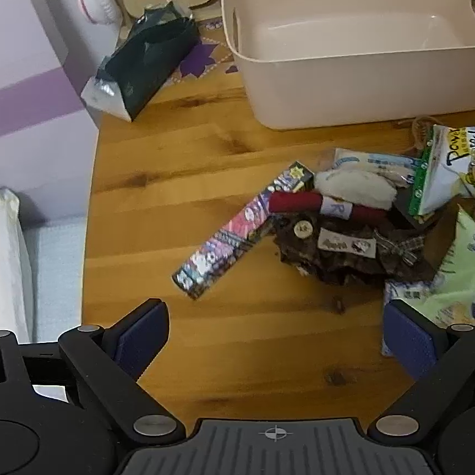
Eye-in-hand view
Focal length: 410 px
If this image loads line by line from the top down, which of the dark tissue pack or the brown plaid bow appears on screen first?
the dark tissue pack
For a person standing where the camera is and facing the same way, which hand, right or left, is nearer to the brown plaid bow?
right
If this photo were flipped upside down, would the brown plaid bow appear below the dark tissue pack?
no
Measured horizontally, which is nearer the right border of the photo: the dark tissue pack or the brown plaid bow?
the brown plaid bow
